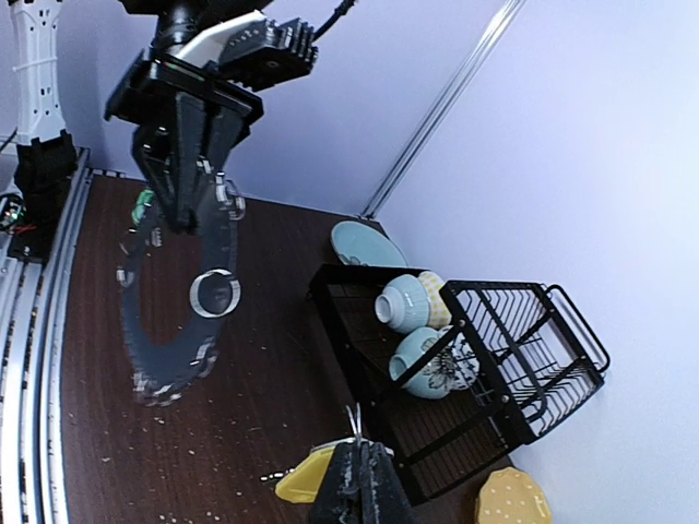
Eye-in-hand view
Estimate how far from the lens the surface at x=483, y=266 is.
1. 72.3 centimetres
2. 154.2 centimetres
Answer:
1. 72.3 centimetres
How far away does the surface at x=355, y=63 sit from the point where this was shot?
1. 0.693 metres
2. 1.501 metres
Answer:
1. 0.693 metres
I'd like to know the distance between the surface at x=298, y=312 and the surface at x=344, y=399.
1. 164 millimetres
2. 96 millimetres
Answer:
1. 164 millimetres
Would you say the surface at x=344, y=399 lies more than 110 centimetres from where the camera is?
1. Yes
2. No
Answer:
2. No
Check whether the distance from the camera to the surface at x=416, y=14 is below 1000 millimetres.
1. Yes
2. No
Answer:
1. Yes
